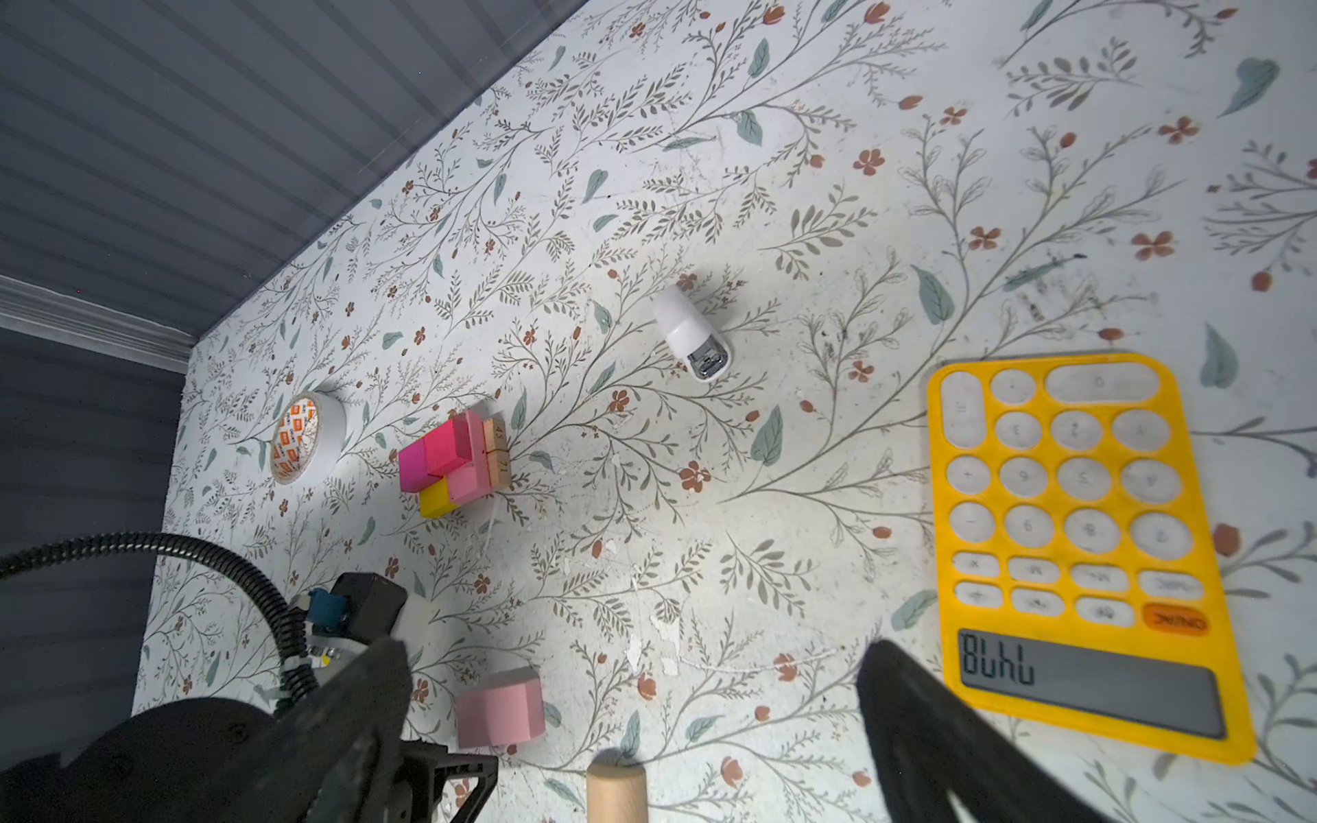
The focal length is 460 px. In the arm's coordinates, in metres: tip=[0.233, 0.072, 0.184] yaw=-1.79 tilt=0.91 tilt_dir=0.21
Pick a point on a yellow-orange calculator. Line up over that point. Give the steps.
Yellow-orange calculator: at (1081, 595)
Where the gripper would land: (791, 607)
Offset right in the picture: about 0.114 m
Offset up in the picture: about 0.008 m
Picture right, in the arm's axes = (cos(yaw), sin(yaw)) = (cos(-1.79), sin(-1.79)) = (-0.217, -0.976)
Picture up, in the arm's axes = (-sin(yaw), cos(yaw)) = (0.976, -0.217)
Move = offset right * picture right + offset up * picture up = 0.114 * (-0.217, -0.976) + 0.008 * (0.976, -0.217) = (-0.017, -0.113) m
Target = tip + move = (0.233, 0.072) + (-0.017, -0.113) = (0.216, -0.041) m
Length of the move = sqrt((-0.017)^2 + (-0.113)^2) = 0.114 m
Lined up to begin with (within 0.02 m)? 0.114 >= 0.02, so no
